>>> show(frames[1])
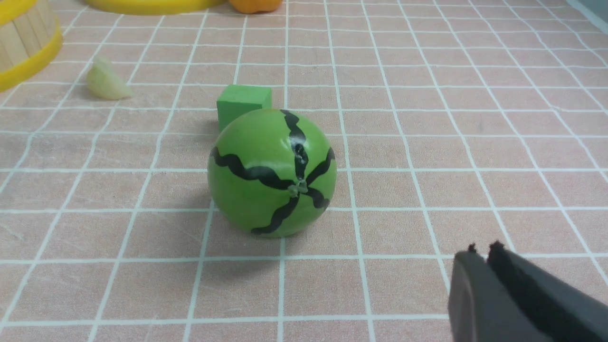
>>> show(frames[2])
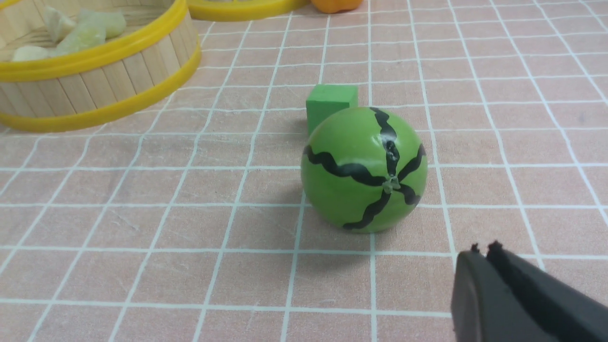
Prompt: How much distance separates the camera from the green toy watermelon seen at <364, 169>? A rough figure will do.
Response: 23 centimetres.

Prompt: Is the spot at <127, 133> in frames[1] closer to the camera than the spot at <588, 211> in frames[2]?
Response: No.

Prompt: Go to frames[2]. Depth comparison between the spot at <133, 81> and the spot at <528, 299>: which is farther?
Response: The spot at <133, 81>.

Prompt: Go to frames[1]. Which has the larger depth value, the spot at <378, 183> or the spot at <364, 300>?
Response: The spot at <378, 183>.

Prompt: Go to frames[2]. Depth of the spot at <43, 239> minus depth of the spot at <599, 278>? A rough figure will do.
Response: 7 centimetres.

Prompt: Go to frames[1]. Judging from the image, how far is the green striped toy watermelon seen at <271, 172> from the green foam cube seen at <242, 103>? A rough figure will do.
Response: 11 centimetres.

